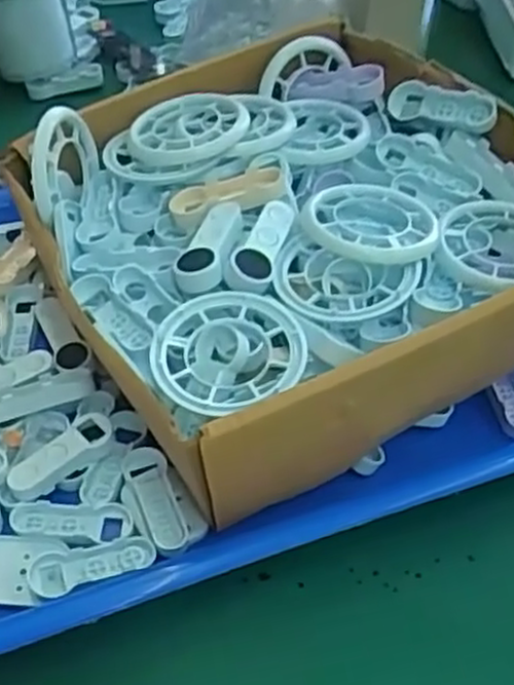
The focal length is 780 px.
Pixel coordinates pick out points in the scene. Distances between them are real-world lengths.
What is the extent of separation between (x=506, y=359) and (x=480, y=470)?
0.05 m

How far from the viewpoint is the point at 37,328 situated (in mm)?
386

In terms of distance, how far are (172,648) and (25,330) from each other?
6.90 inches

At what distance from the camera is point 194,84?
1.287 feet

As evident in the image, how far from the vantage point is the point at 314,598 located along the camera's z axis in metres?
0.31

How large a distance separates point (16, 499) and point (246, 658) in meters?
0.12

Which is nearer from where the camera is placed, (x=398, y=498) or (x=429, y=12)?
(x=398, y=498)

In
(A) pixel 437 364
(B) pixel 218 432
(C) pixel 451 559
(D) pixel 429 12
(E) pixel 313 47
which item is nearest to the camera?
(B) pixel 218 432

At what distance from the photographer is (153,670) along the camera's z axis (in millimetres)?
298

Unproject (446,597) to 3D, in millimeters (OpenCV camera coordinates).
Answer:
(77, 104, 312)

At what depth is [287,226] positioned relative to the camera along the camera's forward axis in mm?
332

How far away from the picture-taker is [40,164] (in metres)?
0.34

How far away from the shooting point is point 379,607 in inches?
12.19

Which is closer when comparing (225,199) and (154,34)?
(225,199)

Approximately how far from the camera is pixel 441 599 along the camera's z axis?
31.2 centimetres

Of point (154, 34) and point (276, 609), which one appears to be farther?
point (154, 34)

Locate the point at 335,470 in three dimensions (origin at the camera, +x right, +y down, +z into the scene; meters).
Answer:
(0.033, 0.054, 0.324)

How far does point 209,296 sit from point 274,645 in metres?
0.14

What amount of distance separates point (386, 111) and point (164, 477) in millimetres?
204

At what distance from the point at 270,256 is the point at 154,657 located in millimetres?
169

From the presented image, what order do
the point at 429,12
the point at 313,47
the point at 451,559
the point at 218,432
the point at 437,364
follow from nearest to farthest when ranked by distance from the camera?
1. the point at 218,432
2. the point at 437,364
3. the point at 451,559
4. the point at 313,47
5. the point at 429,12

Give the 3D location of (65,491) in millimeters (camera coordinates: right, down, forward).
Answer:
(-83, 64, 327)

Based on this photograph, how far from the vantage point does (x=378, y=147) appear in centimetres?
37.4
